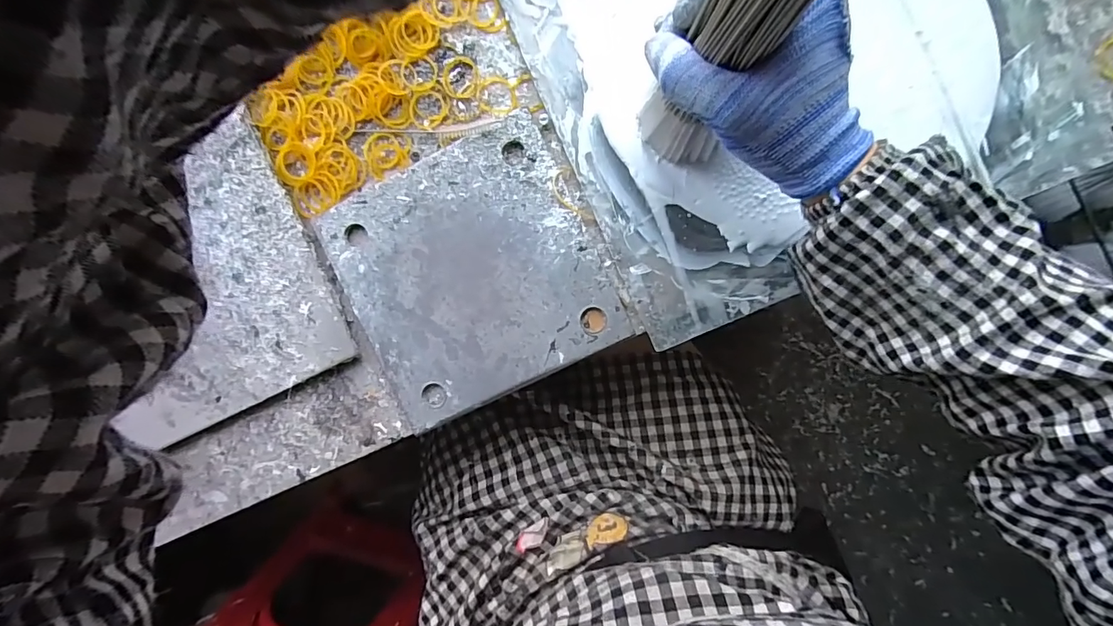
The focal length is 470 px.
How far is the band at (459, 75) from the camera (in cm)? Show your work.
Edge pixels: (459, 56), (459, 99)
Physical size ≈ 3.3 cm
Size in the image = 99 − 56 = 43 px
Distance = focal length × physical size / size in the image = 470 × 3.3 / 43 = 36.1 cm
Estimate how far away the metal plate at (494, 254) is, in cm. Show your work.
Edge pixels: (362, 331), (581, 218)
Physical size ≈ 19.1 cm
Size in the image = √((581 − 362)² + (331 − 218)²) = 246 px
Distance = focal length × physical size / size in the image = 470 × 19.1 / 246 = 36.5 cm
